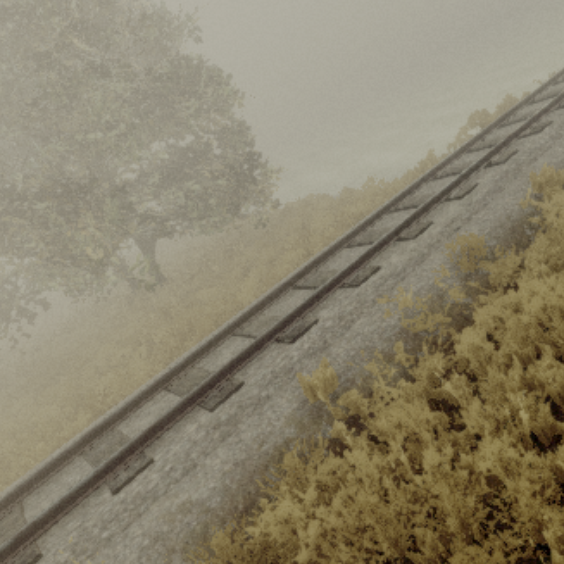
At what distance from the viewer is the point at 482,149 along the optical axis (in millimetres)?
11883

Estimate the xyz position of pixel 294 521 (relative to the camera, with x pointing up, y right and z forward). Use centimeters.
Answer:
(-205, 13, 483)

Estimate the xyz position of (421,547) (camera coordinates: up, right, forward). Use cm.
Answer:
(-200, 107, 410)

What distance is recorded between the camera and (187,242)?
92.6 ft

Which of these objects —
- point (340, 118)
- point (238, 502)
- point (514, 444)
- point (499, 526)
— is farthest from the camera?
point (340, 118)

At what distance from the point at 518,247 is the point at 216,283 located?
9.71 metres

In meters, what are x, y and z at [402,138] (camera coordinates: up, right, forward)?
(7.17, 6.10, 26.80)

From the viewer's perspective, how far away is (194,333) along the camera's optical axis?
12894mm

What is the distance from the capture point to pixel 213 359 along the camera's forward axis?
30.1 ft

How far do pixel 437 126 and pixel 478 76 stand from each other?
13.9m

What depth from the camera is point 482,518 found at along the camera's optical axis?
14.0ft

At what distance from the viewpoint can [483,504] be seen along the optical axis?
4323 millimetres

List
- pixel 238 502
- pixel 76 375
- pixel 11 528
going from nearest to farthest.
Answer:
pixel 238 502
pixel 11 528
pixel 76 375

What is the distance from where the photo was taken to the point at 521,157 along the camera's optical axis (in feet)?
32.3

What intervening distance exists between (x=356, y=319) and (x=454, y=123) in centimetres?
1838

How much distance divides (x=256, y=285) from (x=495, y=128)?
277 inches

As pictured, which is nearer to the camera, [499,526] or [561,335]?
[499,526]

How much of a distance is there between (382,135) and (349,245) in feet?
77.3

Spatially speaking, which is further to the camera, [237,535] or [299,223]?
[299,223]

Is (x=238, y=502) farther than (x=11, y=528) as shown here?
No

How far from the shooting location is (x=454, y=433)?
4.98 m

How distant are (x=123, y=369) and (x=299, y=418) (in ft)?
26.7

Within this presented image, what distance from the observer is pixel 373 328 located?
7.23 m
